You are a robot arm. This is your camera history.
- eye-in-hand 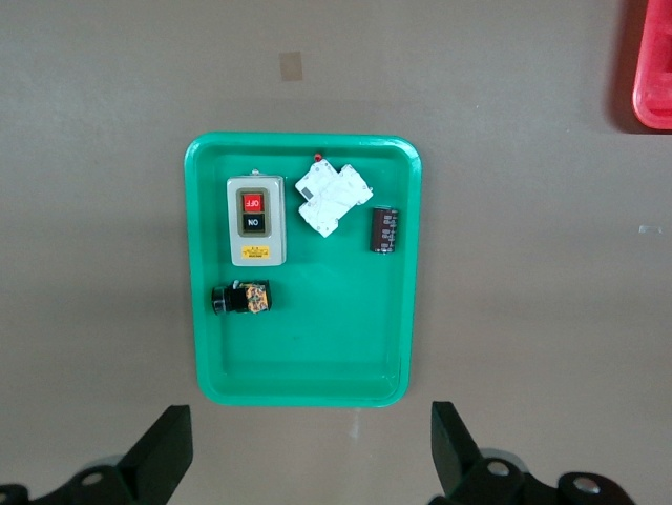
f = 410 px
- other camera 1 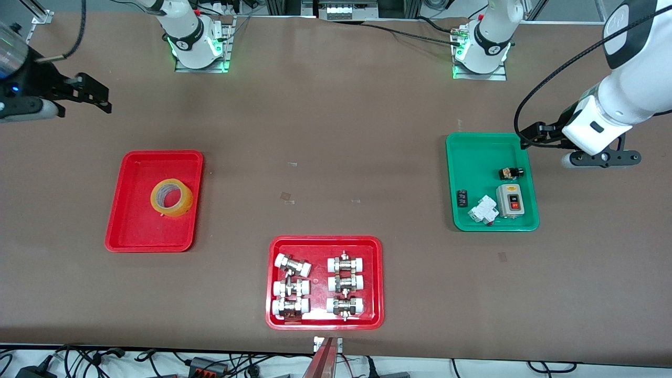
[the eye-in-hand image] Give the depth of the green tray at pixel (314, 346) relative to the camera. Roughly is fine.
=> From where the picture was taken, the green tray at pixel (314, 346) is about 53 cm away.
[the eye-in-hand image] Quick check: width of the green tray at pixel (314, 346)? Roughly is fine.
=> For the green tray at pixel (314, 346), the width is 26 cm.
